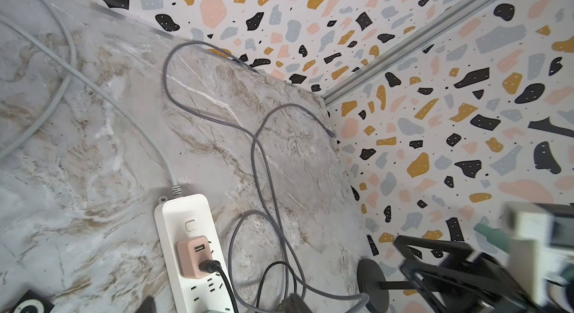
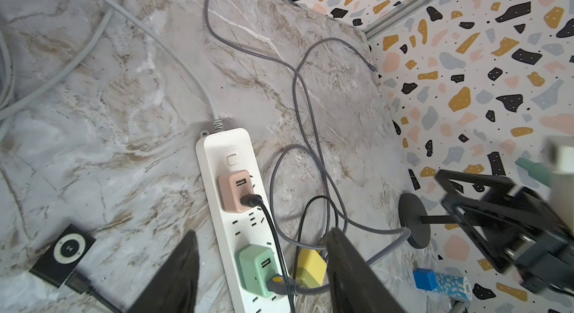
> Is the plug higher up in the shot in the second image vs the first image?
Yes.
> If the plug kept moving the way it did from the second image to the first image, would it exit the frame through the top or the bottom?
The bottom.
